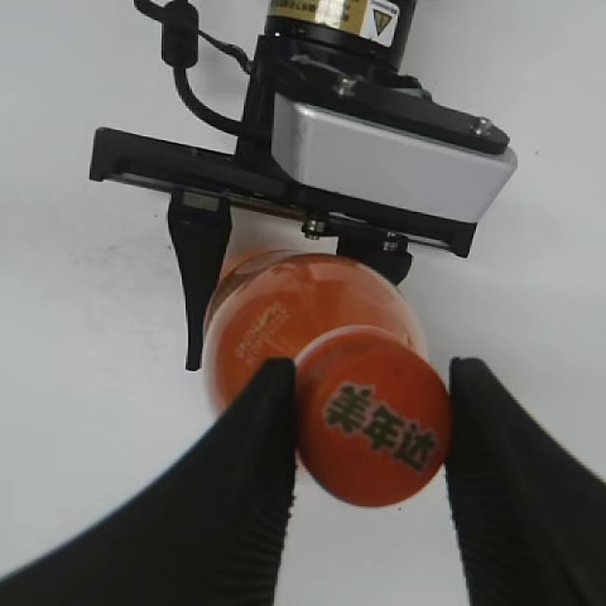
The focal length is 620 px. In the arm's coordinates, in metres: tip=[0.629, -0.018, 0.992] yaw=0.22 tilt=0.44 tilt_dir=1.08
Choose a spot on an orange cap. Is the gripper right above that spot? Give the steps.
Orange cap: pixel (374, 433)
Spot straight below the gripper: (374, 412)
Offset right in the picture ≈ -0.004 m
Offset up in the picture ≈ 0.001 m
Picture right, in the arm's axes = (cos(yaw), sin(yaw)) = (cos(0.22), sin(0.22)) = (0.976, 0.218)
Picture up, in the arm's axes = (-sin(yaw), cos(yaw)) = (-0.218, 0.976)
Move = offset right × picture right + offset up × picture up = -0.004 × (0.976, 0.218) + 0.001 × (-0.218, 0.976) = (-0.004, 0.000) m
Target = tip + move = (0.629, -0.018) + (-0.004, 0.000) = (0.625, -0.018) m
Length of the move = √((-0.004)² + 0.000²) = 0.004 m
Lined up (within 0.02 m)? 0.004 < 0.02, so yes
